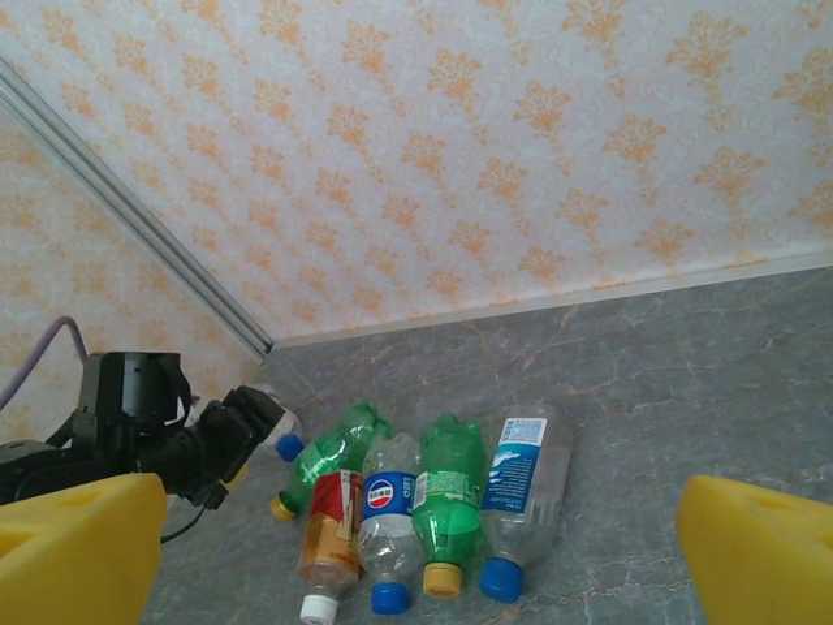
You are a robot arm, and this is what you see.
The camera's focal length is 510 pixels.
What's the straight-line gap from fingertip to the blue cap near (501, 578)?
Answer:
32.9 centimeters
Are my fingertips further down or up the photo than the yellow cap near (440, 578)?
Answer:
up
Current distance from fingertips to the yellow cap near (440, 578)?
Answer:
34.9 centimeters
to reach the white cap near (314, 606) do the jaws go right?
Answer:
no
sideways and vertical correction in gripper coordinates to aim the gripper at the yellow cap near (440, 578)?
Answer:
1.4 centimeters right / 29.0 centimeters down
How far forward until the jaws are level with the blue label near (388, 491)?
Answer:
27.7 centimeters
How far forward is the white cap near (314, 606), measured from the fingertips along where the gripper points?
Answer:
21.1 centimeters
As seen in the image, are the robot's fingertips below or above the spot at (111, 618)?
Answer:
above
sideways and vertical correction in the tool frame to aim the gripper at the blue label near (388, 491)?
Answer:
3.1 centimeters left / 28.3 centimeters down
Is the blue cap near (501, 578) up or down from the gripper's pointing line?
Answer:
down
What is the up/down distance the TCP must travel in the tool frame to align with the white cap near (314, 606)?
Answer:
34.9 centimeters down
